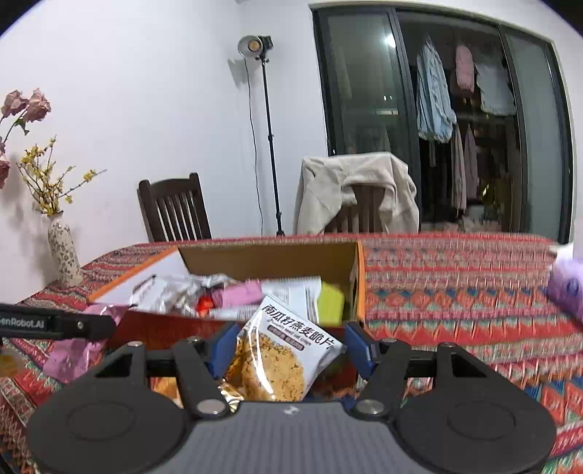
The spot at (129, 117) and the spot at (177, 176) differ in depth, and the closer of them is the spot at (129, 117).
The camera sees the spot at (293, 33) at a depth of 1504 mm.
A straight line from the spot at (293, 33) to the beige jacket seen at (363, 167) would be 1407 mm long.
